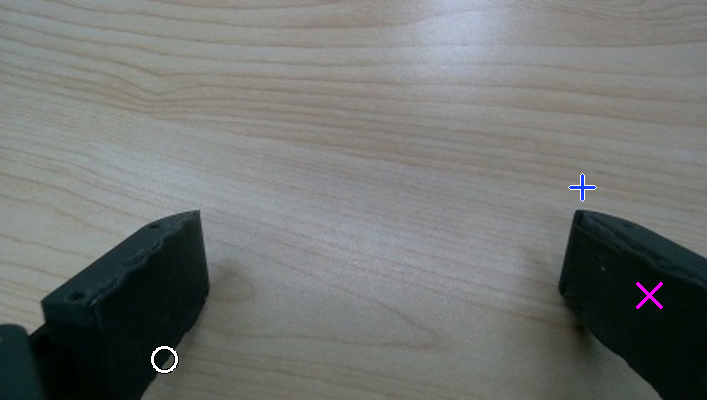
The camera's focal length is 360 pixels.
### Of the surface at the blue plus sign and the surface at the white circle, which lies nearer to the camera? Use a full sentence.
In this photo, of the surface at the blue plus sign and the surface at the white circle, the one closer to the camera is the surface at the white circle.

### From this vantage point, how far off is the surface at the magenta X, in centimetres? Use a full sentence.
The depth of the surface at the magenta X is 6.3 cm.

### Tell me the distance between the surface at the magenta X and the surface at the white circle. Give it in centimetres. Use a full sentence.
As the crow flies, the surface at the magenta X to the surface at the white circle is 8.9 cm.

